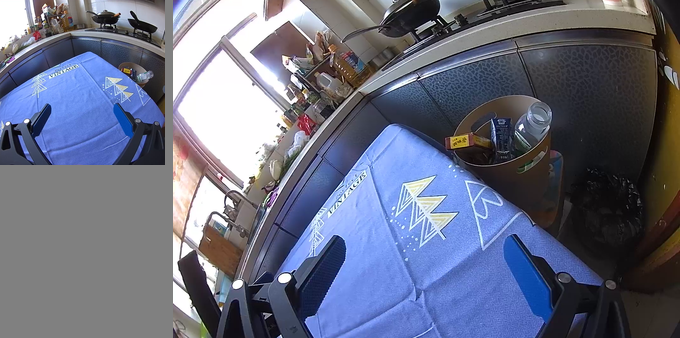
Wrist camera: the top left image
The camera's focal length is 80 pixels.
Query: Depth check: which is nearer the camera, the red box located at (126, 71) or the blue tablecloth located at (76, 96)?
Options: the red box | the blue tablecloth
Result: the blue tablecloth
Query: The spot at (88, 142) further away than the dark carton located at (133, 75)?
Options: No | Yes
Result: No
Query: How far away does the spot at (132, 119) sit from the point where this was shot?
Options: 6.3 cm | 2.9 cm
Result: 6.3 cm
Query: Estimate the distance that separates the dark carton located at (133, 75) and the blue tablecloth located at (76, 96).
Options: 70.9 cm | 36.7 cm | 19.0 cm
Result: 36.7 cm
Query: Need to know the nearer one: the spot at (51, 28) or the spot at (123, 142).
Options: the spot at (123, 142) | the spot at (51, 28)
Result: the spot at (123, 142)
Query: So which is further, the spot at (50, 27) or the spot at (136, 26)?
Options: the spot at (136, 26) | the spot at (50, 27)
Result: the spot at (50, 27)
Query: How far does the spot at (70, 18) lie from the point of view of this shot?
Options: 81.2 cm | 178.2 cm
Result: 81.2 cm
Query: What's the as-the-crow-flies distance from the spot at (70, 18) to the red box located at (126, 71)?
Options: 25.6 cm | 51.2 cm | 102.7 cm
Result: 102.7 cm
